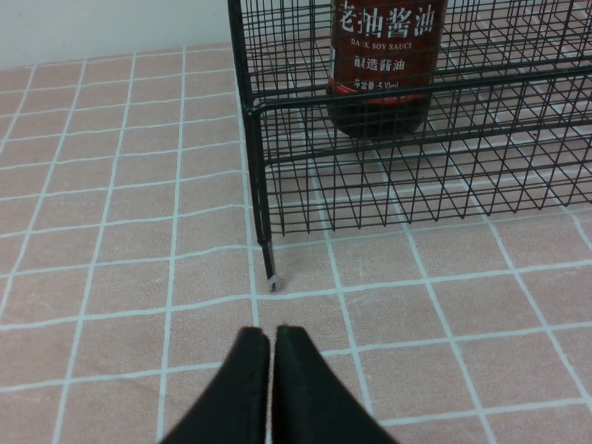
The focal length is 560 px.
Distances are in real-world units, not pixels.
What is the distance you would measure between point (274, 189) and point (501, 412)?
0.657 ft

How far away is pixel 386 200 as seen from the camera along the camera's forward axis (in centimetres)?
36.8

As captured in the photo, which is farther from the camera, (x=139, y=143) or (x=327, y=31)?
(x=327, y=31)

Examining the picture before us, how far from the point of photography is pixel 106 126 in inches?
18.33

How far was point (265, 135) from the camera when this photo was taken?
1.433 feet

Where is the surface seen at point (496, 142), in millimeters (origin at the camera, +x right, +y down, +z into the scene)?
(151, -60, 434)

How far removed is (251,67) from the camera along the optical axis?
1.726 ft

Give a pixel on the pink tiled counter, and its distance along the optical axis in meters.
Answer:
(48, 246), 0.352 meters

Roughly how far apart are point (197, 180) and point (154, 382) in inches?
6.73

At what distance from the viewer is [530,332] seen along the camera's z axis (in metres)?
0.297

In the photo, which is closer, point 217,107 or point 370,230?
point 370,230

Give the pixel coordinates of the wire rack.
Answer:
(252, 123)

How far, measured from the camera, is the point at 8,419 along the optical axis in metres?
0.259

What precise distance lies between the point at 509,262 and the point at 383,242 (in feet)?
0.238

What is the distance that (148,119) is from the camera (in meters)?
0.473

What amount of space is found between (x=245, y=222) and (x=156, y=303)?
85mm

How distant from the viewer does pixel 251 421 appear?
0.257ft

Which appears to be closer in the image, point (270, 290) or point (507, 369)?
point (507, 369)

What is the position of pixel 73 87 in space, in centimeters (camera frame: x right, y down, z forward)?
(-21.2, -12.8, 52.1)
